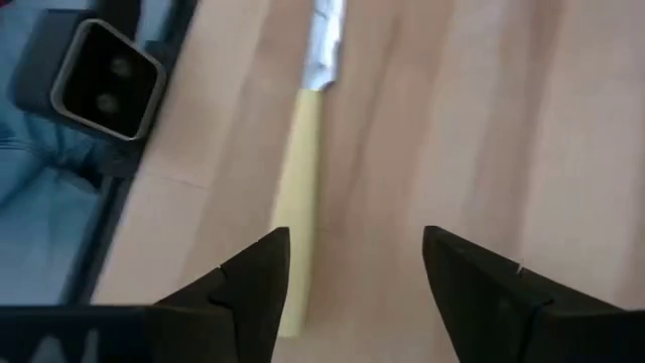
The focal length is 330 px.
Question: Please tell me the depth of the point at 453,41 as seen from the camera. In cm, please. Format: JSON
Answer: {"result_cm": 15.5}

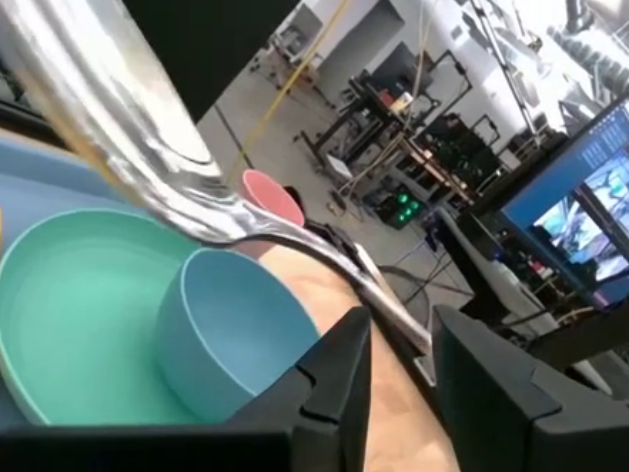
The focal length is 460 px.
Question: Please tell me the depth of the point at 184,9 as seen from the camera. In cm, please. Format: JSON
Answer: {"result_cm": 233.0}

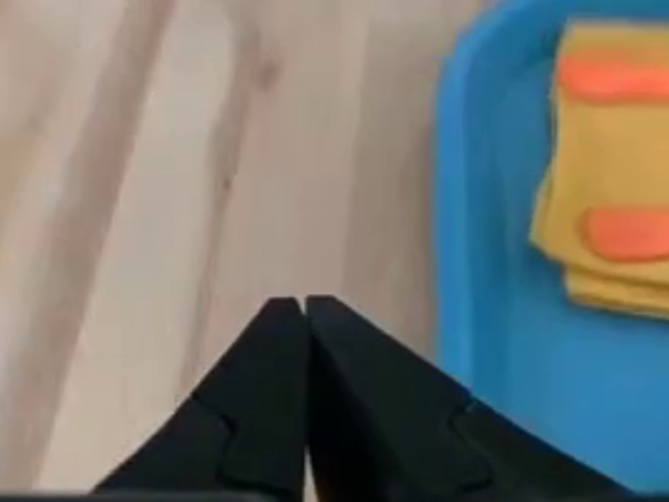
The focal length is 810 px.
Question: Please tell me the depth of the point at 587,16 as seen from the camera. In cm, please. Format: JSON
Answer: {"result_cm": 31.8}

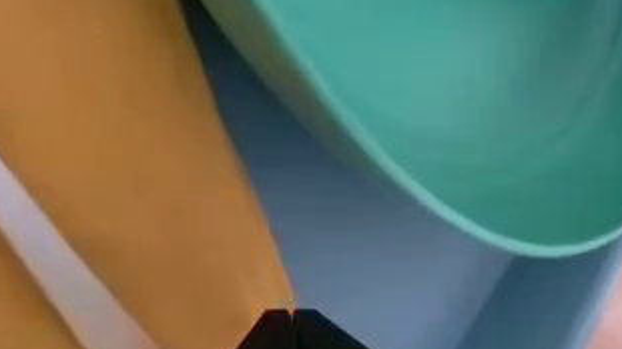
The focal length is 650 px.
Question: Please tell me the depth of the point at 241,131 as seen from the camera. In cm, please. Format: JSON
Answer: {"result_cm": 12.4}

